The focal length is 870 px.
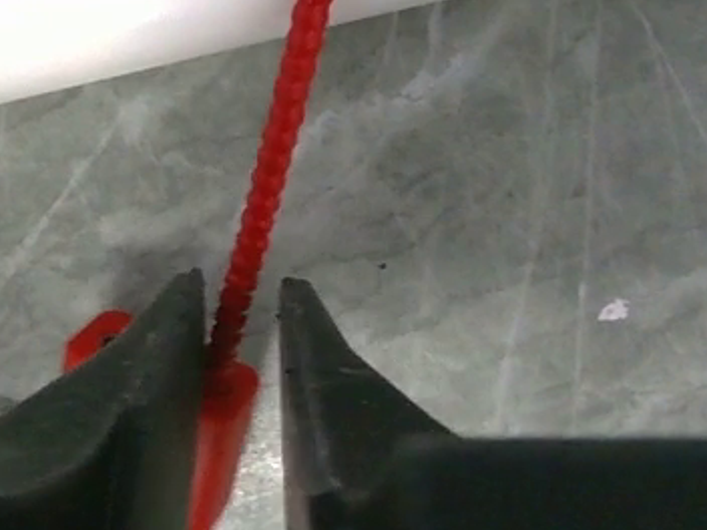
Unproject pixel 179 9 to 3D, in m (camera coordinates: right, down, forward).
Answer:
(-0.027, -0.039, 0.128)

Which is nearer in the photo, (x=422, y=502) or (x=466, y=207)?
(x=422, y=502)

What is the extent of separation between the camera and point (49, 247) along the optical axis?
0.541 ft

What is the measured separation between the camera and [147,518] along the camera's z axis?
0.084 metres

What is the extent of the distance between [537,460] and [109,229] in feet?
0.460

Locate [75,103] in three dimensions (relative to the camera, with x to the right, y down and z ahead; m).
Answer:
(-0.052, -0.030, 0.157)

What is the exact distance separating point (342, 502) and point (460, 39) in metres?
0.121

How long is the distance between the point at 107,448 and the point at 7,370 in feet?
0.356

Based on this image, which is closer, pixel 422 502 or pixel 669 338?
pixel 422 502

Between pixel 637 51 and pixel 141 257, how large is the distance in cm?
9.7

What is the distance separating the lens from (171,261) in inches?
6.51

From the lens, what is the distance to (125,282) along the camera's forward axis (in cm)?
16.7

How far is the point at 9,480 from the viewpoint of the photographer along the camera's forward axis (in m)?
0.064

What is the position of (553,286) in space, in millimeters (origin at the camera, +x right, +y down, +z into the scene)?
(36, 3, 166)

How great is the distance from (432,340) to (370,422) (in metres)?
0.085

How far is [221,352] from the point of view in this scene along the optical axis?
152 mm

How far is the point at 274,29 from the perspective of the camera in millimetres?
134

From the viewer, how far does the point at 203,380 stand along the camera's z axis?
0.466 ft

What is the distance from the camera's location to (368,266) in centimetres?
16.5

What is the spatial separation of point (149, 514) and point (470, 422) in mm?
98

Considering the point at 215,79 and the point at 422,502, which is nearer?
the point at 422,502
